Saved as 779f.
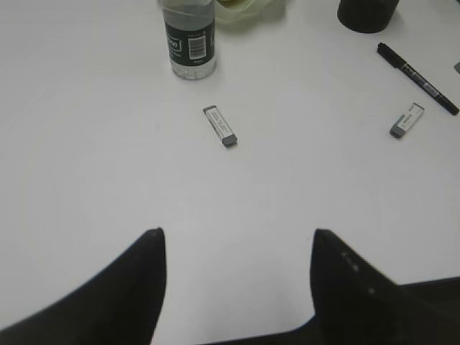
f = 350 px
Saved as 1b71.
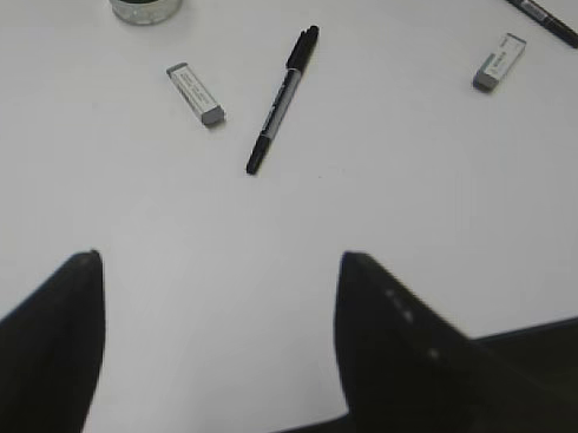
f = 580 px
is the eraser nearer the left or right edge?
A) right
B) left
B
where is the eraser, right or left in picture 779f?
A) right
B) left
A
